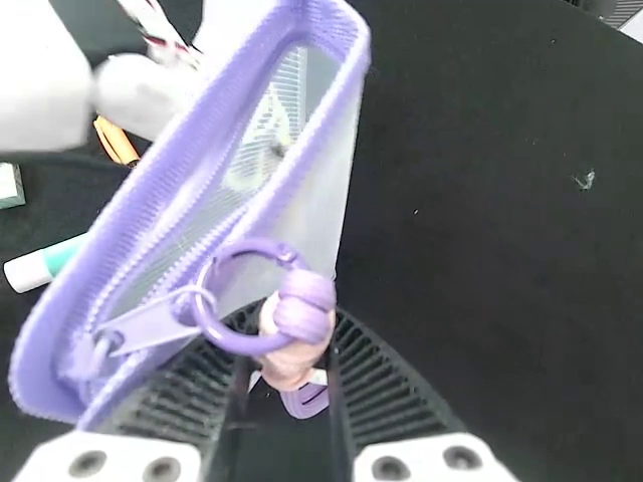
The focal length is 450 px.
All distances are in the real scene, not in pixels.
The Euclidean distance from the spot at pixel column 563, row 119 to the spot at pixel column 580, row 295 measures 160 mm.
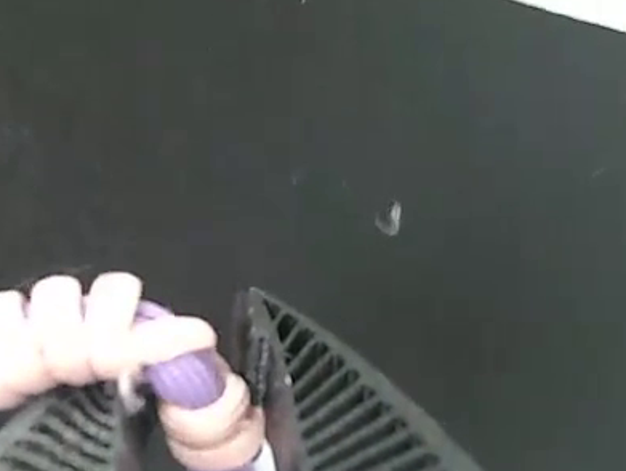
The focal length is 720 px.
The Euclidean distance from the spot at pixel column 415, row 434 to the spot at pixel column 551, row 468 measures 319 mm.
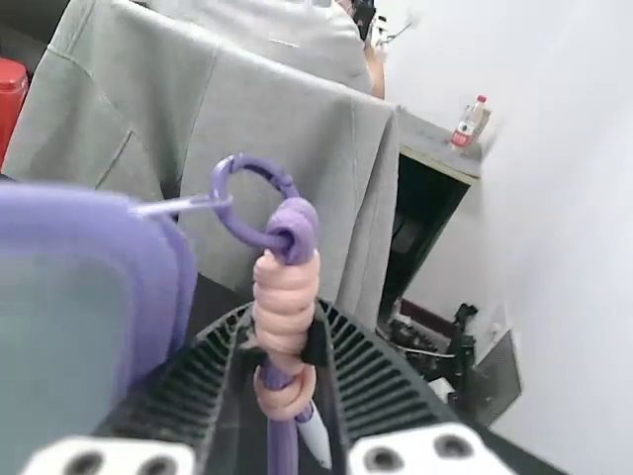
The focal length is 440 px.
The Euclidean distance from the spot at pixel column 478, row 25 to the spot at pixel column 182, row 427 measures 1820 mm.
